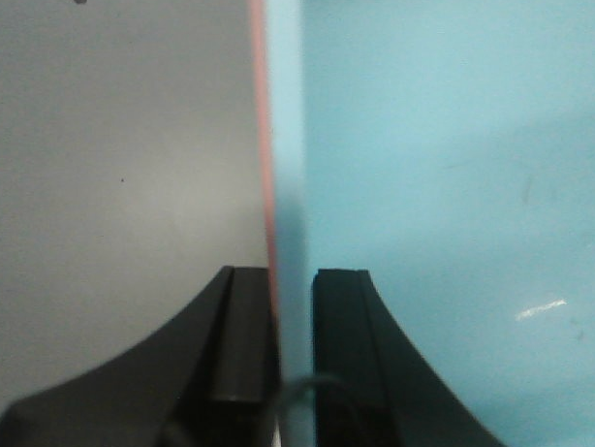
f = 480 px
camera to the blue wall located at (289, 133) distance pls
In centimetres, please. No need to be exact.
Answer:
~9 cm
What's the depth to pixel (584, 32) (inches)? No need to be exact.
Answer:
~7 in
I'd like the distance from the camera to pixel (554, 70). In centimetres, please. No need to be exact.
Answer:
~19 cm
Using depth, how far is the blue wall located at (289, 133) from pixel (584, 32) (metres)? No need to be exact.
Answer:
~0.16 m
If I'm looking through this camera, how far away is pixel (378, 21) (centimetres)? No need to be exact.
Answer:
~18 cm
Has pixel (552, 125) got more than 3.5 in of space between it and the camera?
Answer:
yes
